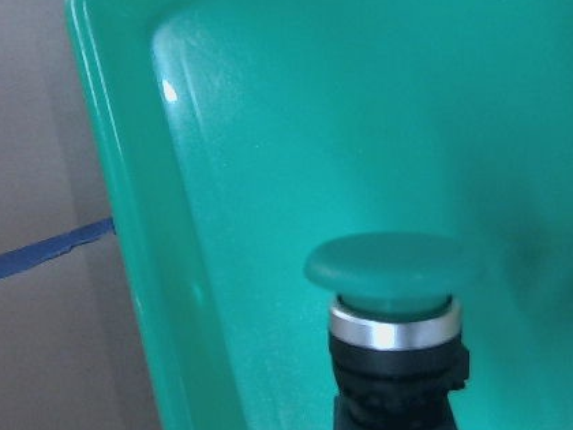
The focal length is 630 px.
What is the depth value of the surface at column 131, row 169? 22.2 cm
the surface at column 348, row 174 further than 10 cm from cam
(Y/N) Y
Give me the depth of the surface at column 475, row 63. 22.6 cm
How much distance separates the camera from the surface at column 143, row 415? 22.9 cm
